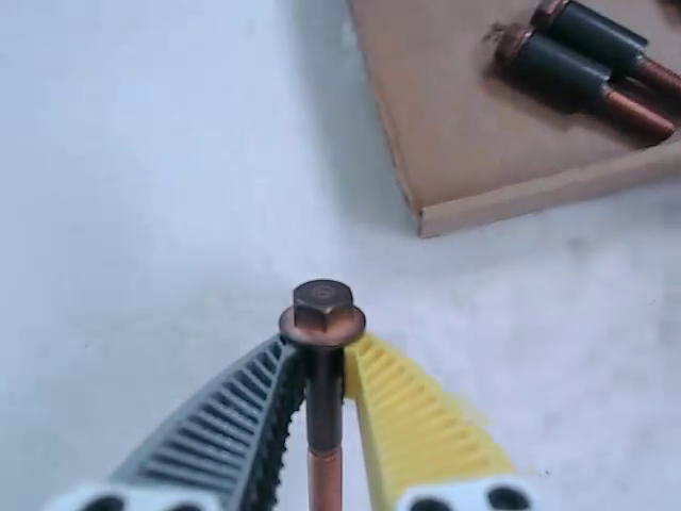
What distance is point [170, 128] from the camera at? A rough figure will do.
Point [170, 128] sits about 23 cm away.
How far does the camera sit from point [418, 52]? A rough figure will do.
Depth: 22 cm.
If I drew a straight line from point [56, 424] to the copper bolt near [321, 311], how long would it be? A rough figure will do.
approx 17 cm
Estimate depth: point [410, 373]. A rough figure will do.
It's 11 cm away.
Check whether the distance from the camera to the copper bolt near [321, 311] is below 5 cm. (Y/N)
N.
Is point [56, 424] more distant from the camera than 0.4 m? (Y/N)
N.
